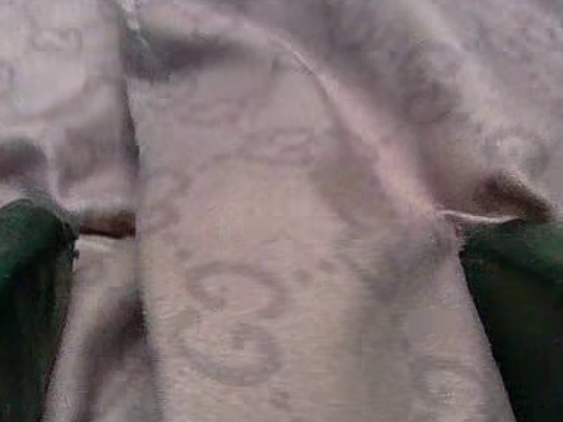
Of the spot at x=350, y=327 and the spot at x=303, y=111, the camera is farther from the spot at x=303, y=111.
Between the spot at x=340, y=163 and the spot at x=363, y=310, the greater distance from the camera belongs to the spot at x=340, y=163.
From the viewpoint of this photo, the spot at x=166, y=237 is 9 centimeters away.
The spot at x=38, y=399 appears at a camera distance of 8 centimeters.
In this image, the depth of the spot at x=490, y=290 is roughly 9 centimeters.
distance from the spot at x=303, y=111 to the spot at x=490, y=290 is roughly 4 centimeters
